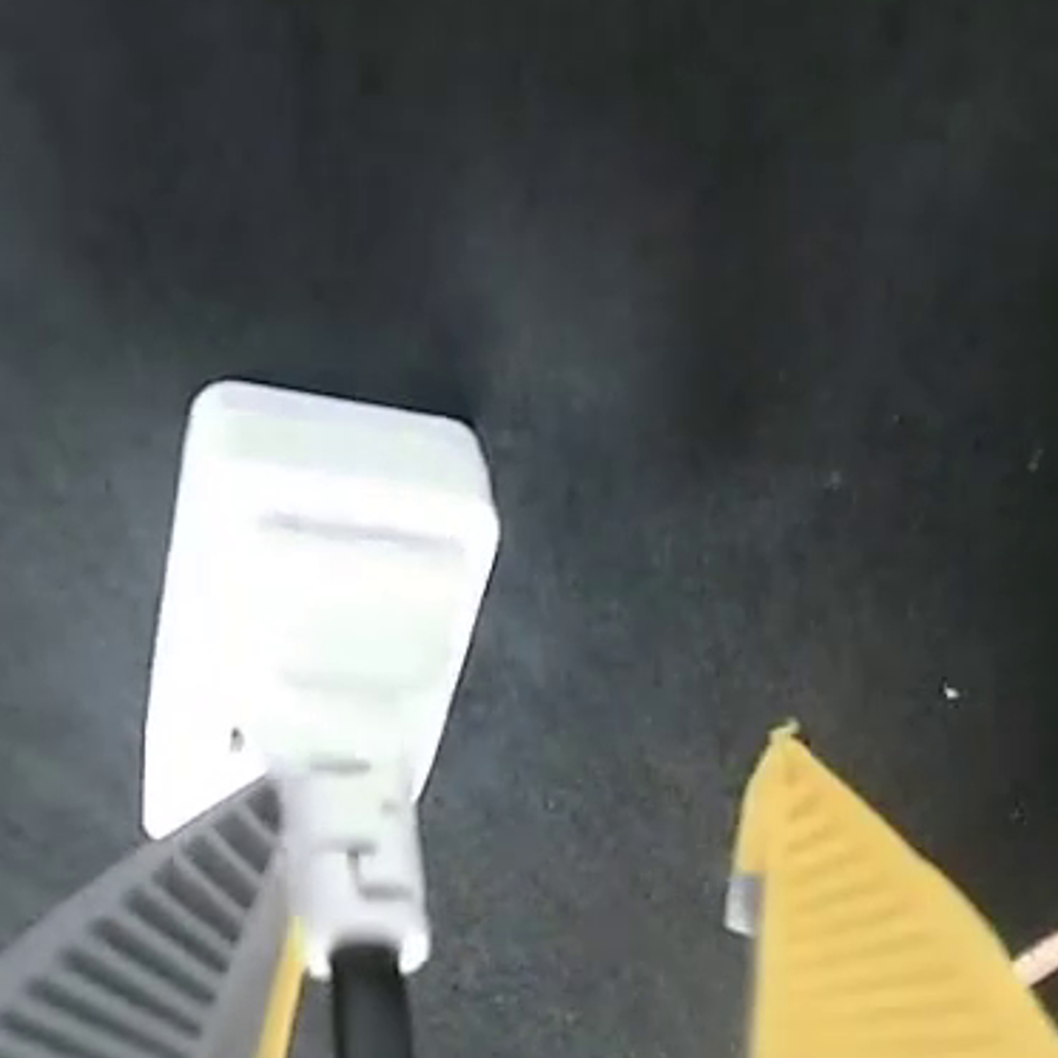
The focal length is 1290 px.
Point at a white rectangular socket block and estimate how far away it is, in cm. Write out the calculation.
Pixel: (337, 524)
Edge pixels: (163, 604), (465, 648)
Apparent size = √((465 - 163)² + (648 - 604)²) = 305 px
Actual size ≈ 3.0 cm
Distance = focal length · actual size / apparent size = 1290 · 3.0 / 305 = 12.7 cm
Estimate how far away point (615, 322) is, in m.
0.134
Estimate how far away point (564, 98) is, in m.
0.122
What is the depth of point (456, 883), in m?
0.171
